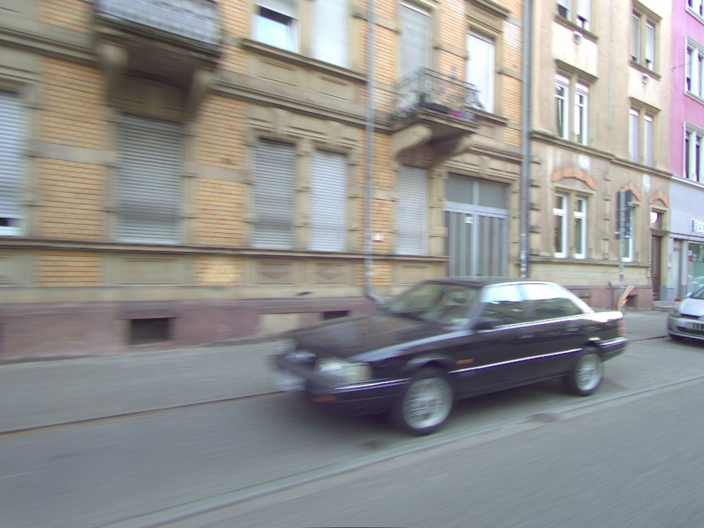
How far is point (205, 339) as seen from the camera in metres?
7.40

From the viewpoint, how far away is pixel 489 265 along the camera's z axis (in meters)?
12.7

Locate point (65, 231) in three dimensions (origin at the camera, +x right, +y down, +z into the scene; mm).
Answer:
(-4244, -460, 6466)

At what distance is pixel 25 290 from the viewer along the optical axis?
618 cm

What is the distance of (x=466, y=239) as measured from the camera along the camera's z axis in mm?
11360

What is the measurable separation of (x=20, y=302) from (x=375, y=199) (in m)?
6.44

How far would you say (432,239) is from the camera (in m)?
10.4

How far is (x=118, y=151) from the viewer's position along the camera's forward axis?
705 cm

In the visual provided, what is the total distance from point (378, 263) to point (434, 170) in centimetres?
268

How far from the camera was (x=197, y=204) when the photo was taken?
7481 millimetres

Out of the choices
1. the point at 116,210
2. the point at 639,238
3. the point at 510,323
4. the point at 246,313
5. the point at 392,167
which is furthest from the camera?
the point at 639,238

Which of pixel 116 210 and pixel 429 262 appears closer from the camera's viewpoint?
pixel 116 210

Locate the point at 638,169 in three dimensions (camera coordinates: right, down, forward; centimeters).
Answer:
(1046, -333, 1573)

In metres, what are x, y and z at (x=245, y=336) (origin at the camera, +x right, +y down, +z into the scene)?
(-1.91, 1.25, 7.79)

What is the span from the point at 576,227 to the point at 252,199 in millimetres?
10867

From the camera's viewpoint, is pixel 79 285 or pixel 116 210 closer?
pixel 79 285

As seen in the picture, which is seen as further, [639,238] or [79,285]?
[639,238]

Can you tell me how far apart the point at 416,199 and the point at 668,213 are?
503 inches

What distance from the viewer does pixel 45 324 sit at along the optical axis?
6190 mm

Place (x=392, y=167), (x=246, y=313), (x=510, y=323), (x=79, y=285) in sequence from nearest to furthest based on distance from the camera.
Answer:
1. (x=510, y=323)
2. (x=79, y=285)
3. (x=246, y=313)
4. (x=392, y=167)

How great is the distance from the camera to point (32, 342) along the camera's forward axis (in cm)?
610

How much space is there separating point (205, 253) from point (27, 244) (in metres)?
2.47

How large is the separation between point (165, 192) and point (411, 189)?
5451 mm
